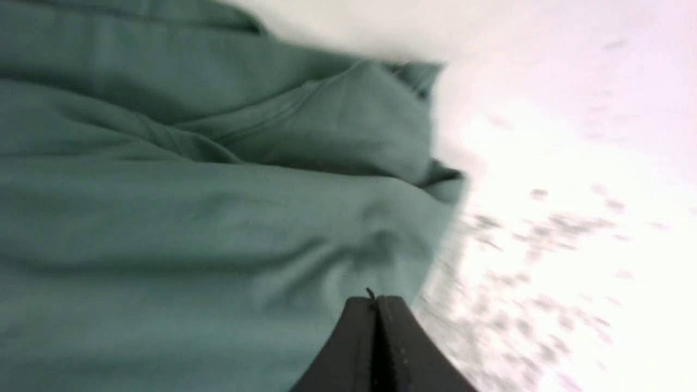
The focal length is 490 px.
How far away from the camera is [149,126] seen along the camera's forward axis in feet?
0.85

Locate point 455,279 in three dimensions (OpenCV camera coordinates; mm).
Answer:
(49, 38, 249)

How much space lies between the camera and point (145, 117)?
0.26 m

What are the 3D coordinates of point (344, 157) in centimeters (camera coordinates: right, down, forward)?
(-0.7, -2.5, 25.3)

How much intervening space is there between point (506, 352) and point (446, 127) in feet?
0.38

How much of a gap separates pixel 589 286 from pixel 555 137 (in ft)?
0.24

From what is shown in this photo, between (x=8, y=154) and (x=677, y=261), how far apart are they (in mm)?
331

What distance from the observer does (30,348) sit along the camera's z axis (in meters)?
0.24

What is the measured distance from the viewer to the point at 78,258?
245 millimetres

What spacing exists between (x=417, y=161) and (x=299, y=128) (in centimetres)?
6.3

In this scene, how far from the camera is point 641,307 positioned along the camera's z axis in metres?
0.24

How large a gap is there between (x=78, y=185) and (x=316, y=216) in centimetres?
11.8

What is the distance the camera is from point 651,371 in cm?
23.7

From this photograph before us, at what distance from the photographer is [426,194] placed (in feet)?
0.82

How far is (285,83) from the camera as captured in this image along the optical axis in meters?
0.26

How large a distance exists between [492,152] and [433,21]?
2.83 inches

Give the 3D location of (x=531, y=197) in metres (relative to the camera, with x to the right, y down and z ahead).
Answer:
(0.085, -0.004, 0.244)

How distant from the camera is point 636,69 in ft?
0.77
